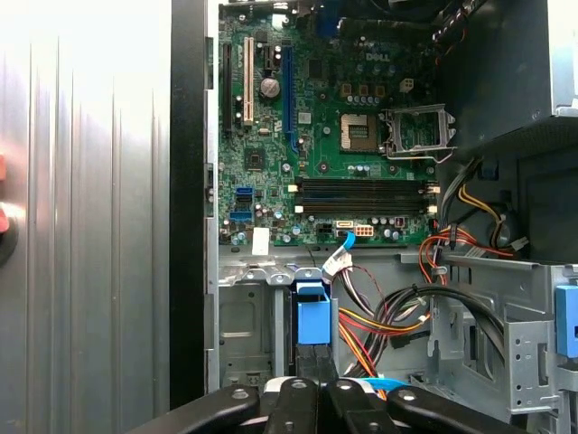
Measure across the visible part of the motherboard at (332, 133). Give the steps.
Actual size ≈ 22.3 cm
Opposite edges: (331, 243), (333, 35)
Size in the image = √((333 − 331)² + (243 − 35)²) = 208 px
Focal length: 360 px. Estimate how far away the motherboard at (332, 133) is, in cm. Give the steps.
Distance = focal length × actual size / size in the image = 360 × 22.3 / 208 = 38.6 cm
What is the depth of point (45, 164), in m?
0.358
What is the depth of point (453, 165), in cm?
40.8
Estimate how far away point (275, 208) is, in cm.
36.7
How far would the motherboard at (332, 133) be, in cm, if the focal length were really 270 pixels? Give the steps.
Distance = focal length × actual size / size in the image = 270 × 22.3 / 208 = 28.9 cm
